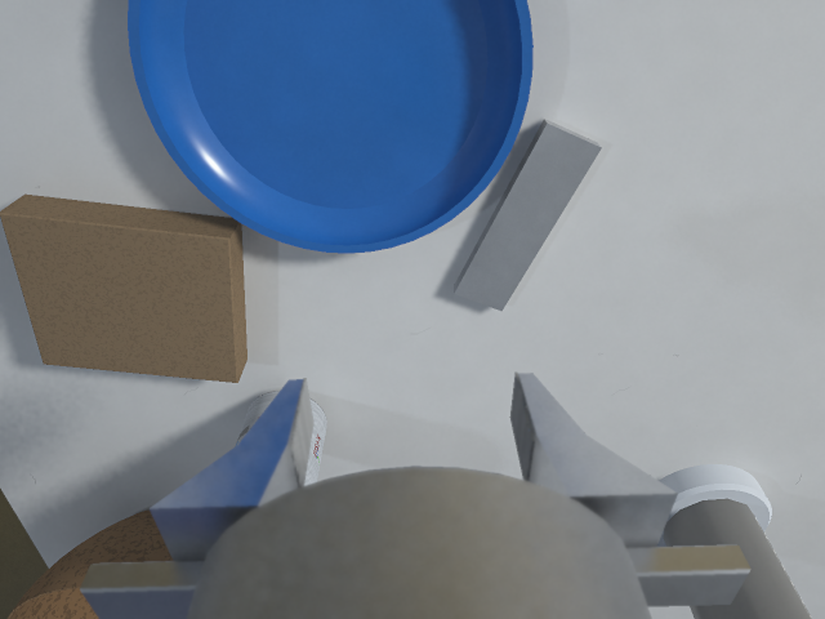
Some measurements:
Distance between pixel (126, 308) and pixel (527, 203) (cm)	22.2
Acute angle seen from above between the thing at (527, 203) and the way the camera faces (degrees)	22
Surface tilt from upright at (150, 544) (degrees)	21
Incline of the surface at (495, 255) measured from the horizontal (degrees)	0
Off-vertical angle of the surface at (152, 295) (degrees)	90
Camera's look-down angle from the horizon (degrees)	56
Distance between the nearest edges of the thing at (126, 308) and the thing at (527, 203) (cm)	12.0
